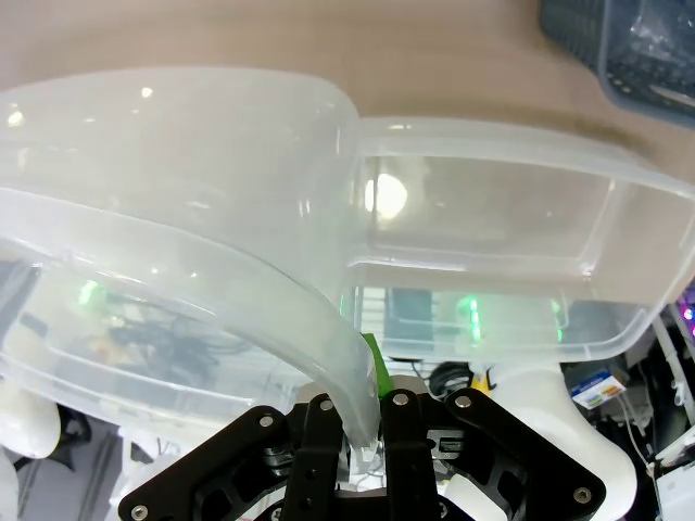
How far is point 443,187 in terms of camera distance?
13.70 inches

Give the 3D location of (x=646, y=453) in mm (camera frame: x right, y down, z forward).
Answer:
(1310, 810, 1231)

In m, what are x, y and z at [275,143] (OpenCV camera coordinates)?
(-0.058, -0.099, 0.299)

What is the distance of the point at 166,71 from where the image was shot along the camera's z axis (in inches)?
10.85

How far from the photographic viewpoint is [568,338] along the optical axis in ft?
1.210

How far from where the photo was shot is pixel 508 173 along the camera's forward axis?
32.9 cm

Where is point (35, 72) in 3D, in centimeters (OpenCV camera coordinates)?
(-32.3, -20.3, 27.5)

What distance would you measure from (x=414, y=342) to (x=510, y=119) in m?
0.243

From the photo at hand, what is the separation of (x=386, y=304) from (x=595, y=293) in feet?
0.851

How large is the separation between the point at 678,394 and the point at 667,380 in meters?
0.411

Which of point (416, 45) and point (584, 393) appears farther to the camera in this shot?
point (584, 393)

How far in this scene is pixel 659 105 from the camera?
0.157m

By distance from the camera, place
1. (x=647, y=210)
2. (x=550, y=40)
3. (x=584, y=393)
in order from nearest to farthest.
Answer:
(x=550, y=40) < (x=647, y=210) < (x=584, y=393)

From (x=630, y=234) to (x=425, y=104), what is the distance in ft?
0.894

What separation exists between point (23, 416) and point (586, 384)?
174.2cm

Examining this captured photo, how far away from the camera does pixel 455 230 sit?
378 mm

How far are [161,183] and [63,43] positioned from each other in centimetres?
18.5

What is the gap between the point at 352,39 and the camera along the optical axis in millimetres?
265

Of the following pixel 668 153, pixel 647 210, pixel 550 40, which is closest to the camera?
pixel 550 40

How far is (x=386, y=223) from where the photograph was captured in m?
0.380

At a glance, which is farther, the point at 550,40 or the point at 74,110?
the point at 74,110

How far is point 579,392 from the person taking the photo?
1.362 metres

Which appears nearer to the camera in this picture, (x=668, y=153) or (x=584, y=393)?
(x=668, y=153)
